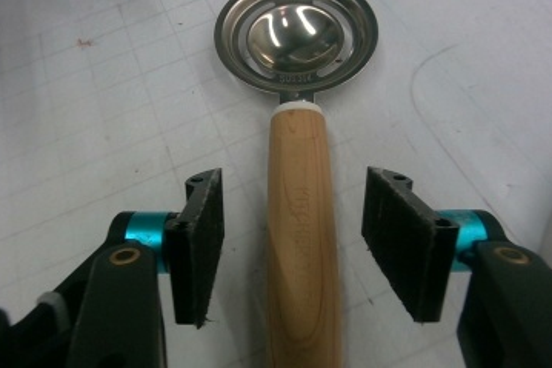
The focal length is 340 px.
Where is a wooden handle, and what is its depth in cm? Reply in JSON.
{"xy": [303, 276], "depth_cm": 10.1}
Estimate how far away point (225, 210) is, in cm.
13.2
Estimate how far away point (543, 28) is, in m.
0.153
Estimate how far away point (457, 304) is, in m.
0.109
